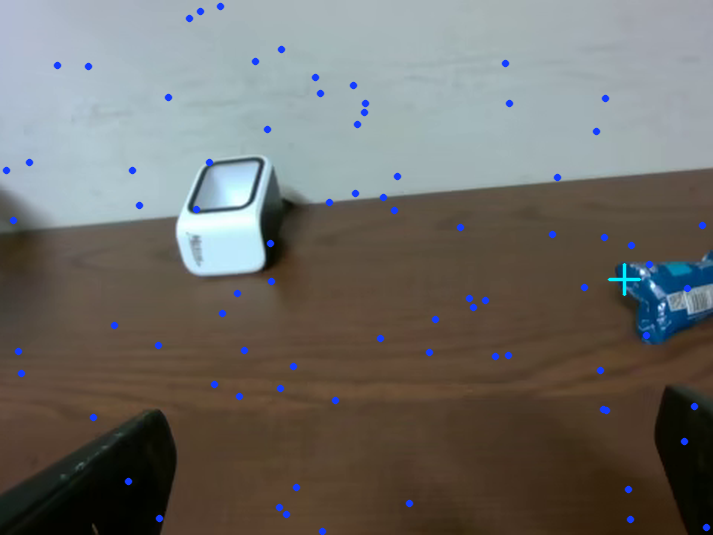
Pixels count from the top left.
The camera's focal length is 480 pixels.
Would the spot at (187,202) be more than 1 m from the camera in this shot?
No.
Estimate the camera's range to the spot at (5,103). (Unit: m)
0.617
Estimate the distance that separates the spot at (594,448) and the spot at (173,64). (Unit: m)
0.567
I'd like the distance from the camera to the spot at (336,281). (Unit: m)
0.466
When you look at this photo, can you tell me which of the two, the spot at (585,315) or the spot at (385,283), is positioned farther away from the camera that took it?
spot at (385,283)
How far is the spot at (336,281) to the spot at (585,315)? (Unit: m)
0.225
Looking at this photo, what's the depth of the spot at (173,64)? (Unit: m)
0.566
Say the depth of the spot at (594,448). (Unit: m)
0.264
